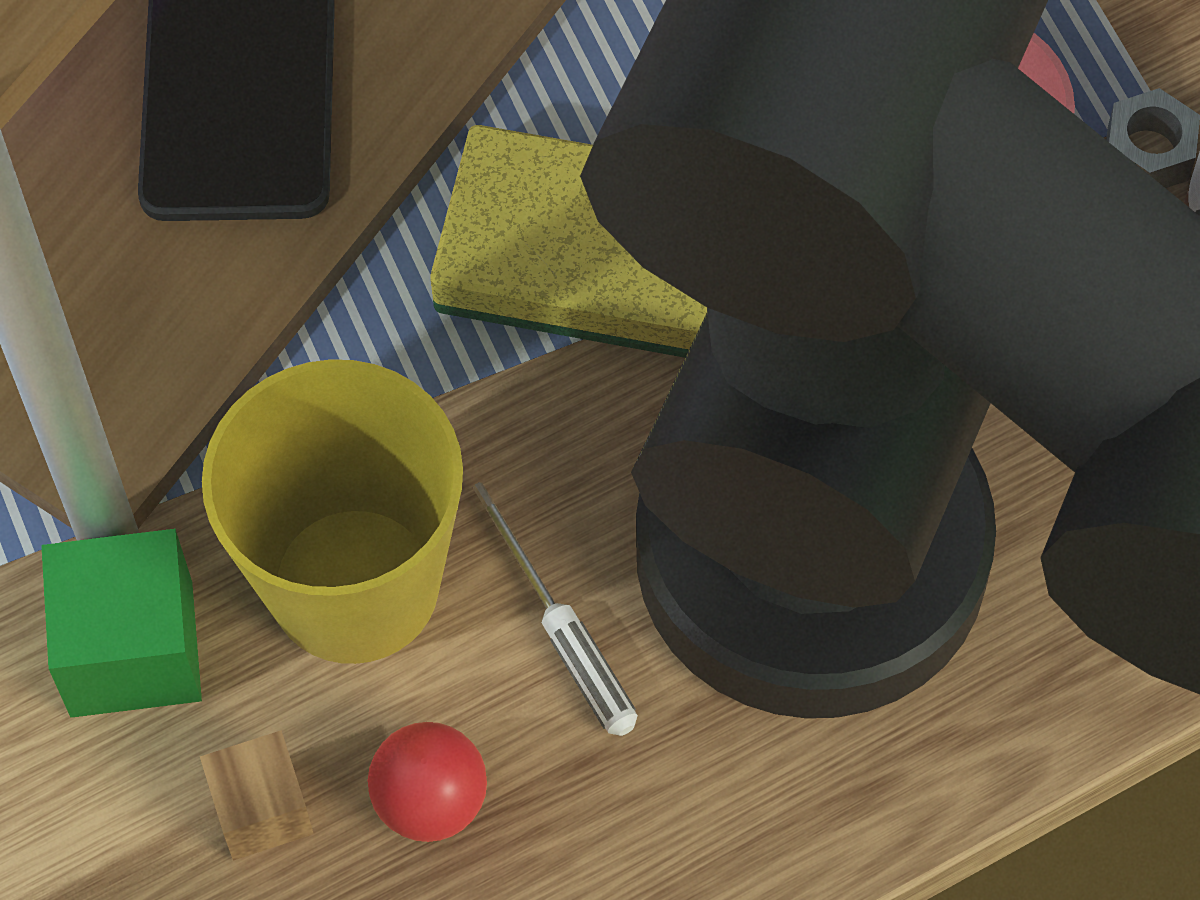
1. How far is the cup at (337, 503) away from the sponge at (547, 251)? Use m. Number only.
0.119
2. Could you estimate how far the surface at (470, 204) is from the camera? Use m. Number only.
1.144
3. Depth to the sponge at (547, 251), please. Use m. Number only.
1.135
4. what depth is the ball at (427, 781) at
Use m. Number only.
1.034
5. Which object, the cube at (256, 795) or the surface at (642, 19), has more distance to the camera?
surface at (642, 19)
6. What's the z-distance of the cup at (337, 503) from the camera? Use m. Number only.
1.109
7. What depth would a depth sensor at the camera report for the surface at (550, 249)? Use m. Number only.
1.136
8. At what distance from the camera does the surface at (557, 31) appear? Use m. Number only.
1.206
